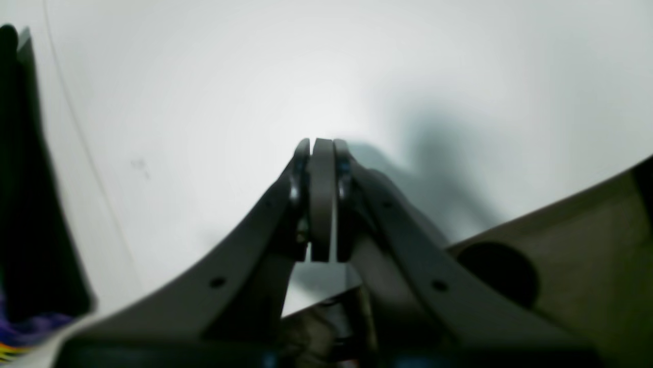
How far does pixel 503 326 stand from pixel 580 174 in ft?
0.39

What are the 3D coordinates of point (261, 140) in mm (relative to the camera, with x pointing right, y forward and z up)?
(-38, 162, 25)

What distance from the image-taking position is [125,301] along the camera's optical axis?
18.7 centimetres

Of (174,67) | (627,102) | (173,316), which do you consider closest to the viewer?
(173,316)

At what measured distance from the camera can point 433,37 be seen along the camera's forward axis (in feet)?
0.45

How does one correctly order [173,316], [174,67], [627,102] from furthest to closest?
1. [174,67]
2. [627,102]
3. [173,316]

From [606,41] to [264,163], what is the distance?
0.17 meters

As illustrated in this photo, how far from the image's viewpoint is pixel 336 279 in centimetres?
15.2

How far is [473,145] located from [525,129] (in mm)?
23

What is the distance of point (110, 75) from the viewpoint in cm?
18.7

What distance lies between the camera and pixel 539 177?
13.0 cm

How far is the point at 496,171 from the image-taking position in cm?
13.4

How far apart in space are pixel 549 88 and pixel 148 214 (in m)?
0.23

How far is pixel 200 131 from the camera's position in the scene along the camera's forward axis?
6.74 inches

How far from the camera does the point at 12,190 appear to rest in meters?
0.19

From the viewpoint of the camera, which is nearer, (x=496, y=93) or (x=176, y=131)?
(x=496, y=93)

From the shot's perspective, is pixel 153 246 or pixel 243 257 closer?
pixel 243 257

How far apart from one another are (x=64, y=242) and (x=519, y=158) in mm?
293

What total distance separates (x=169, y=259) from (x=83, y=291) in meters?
0.08

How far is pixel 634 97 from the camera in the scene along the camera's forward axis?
0.393 ft

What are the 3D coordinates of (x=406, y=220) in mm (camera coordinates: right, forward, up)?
(22, 78, -10)

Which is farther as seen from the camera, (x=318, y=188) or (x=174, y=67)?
(x=174, y=67)

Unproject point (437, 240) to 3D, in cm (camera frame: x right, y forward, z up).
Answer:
(5.6, 14.1, -2.8)
